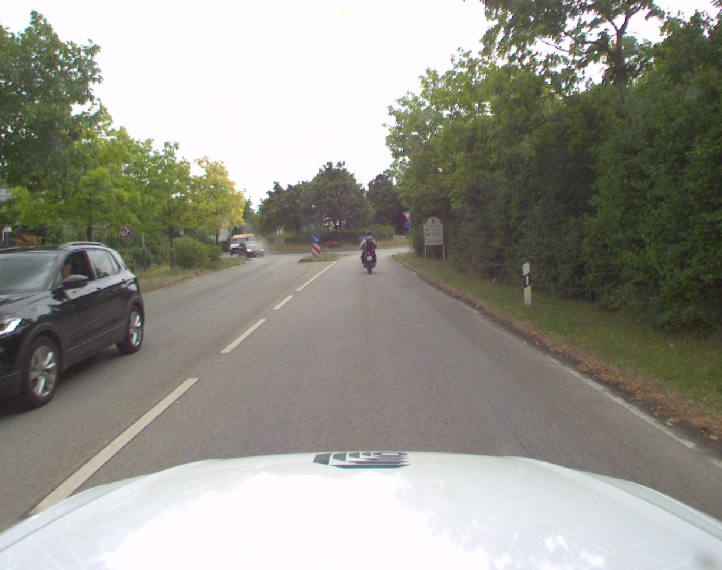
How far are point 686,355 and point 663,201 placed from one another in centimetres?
259

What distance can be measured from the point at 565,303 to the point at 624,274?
2.42 meters

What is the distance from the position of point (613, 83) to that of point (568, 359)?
4471 mm

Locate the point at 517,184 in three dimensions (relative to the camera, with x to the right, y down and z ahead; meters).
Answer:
(3.98, -2.55, 14.48)

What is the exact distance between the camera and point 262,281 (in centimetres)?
2139

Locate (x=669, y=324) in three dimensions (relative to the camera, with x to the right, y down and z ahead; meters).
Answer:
(4.58, 0.56, 8.67)

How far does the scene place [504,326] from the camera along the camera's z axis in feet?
31.6

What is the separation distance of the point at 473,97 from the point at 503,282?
283 inches

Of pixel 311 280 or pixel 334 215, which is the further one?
pixel 334 215

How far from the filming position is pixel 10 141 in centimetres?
1326

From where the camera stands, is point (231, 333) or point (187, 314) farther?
point (187, 314)

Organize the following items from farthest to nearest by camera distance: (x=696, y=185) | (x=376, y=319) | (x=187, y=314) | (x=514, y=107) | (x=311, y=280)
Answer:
(x=311, y=280) → (x=187, y=314) → (x=514, y=107) → (x=376, y=319) → (x=696, y=185)

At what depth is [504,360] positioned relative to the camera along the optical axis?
22.8 ft

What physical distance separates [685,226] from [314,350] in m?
5.46

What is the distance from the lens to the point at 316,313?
11.4m

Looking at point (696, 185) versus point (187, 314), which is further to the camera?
point (187, 314)

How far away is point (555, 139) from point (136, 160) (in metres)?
15.4

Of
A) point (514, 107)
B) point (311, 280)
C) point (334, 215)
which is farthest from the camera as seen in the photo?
point (334, 215)

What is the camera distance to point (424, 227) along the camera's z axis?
107 ft

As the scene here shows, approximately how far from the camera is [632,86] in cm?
939

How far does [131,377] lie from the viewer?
6.43 meters

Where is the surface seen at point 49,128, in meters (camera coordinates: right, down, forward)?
(-6.74, -3.34, 11.97)

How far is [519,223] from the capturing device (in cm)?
1542
